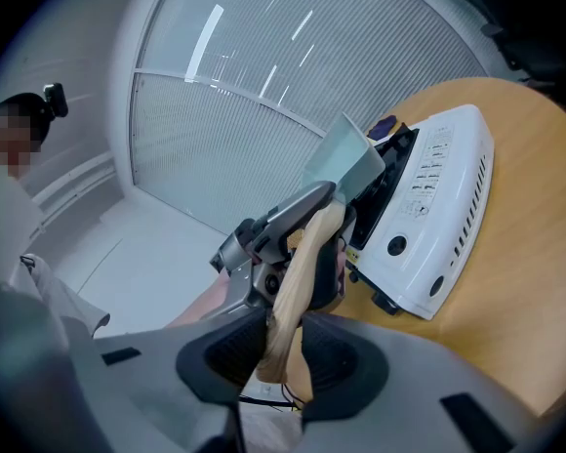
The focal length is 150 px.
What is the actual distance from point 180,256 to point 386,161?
1.439 m

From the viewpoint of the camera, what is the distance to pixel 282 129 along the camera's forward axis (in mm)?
705

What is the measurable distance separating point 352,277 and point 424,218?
4.52 inches

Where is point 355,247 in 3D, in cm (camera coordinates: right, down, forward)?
(10.1, 2.9, 19.1)

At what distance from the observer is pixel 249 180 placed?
36.41 inches

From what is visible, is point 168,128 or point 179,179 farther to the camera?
point 179,179

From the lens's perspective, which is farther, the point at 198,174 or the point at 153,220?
the point at 153,220

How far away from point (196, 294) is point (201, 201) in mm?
758

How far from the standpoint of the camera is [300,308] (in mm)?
87

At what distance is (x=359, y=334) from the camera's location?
5.9cm

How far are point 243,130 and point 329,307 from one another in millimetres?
909

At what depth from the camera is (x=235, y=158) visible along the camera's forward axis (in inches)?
33.38

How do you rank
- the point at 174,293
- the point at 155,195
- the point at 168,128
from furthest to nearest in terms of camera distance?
the point at 155,195 > the point at 174,293 > the point at 168,128

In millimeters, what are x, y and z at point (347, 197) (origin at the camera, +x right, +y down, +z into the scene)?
(64, -29, 138)

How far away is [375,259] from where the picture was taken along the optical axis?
5.89 inches

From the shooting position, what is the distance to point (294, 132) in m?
0.705

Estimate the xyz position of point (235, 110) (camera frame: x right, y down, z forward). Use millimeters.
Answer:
(-258, -628, 672)

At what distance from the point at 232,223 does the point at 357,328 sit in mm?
1215

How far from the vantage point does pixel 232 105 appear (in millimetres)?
658

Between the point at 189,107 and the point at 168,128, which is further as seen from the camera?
the point at 168,128

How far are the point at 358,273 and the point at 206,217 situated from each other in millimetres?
1290

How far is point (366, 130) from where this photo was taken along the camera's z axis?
24.29 inches

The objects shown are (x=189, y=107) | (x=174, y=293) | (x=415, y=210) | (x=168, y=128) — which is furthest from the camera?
(x=174, y=293)
